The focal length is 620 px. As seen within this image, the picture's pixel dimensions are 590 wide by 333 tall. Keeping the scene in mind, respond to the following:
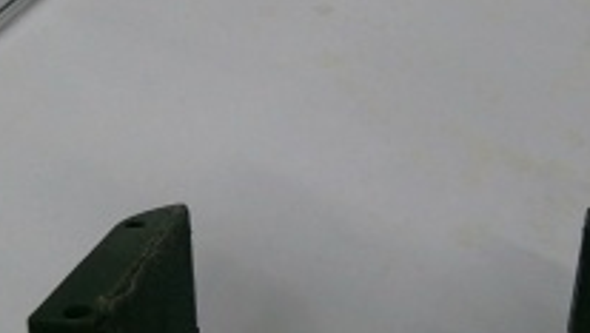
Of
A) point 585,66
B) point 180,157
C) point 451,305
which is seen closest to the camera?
point 451,305

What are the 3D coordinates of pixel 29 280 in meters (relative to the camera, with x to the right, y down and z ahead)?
(-0.053, 0.023, 0.127)

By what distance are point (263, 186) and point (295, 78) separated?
36mm

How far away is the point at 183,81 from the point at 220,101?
0.01 m

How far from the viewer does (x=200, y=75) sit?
0.541 feet

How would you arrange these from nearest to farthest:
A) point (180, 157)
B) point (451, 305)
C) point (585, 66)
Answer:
1. point (451, 305)
2. point (180, 157)
3. point (585, 66)

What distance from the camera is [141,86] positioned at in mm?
162

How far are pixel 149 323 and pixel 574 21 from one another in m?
0.16

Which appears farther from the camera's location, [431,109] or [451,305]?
[431,109]

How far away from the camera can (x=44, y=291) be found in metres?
0.12

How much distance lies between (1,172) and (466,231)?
0.10 m

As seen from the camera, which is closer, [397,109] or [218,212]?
[218,212]

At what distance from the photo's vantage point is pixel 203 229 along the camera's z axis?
0.14 m

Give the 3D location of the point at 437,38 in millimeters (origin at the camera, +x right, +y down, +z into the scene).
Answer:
(40, -36, 176)

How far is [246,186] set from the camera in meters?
0.14

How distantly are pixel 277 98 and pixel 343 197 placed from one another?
35 millimetres

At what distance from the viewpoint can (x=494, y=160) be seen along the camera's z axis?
147 millimetres

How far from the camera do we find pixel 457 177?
144mm

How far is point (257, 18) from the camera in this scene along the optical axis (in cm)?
17.9

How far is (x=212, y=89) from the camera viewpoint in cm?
16.2

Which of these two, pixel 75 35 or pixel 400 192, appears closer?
pixel 400 192

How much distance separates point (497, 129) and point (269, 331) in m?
0.08

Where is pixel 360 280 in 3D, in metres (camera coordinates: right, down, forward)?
(0.014, 0.024, 0.127)
